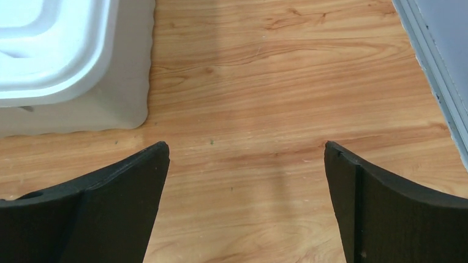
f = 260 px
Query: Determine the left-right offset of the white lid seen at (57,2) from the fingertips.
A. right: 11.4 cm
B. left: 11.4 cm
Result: B
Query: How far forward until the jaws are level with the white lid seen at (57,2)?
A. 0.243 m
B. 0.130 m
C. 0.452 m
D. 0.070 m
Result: D
